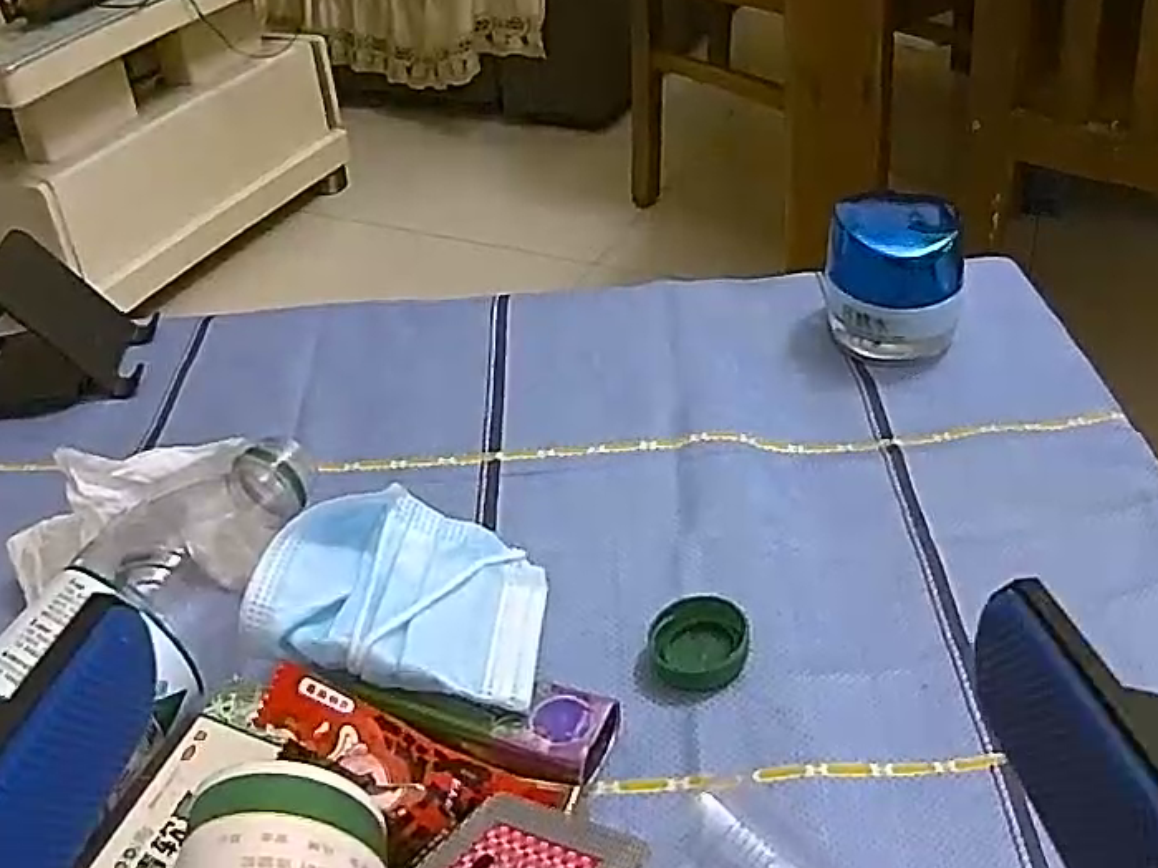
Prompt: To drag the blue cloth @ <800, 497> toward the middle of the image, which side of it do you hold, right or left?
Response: Left.

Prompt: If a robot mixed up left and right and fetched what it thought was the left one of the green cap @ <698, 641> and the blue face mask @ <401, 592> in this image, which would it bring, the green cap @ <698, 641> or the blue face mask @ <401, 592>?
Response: The green cap.

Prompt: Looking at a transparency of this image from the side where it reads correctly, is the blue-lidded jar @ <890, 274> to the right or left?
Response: Right.

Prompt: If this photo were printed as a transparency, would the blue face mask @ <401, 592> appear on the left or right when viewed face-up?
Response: Left.

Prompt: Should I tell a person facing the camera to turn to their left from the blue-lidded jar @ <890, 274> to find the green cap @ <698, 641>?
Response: No.

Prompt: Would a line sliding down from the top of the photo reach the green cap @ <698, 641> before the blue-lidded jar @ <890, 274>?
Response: No.

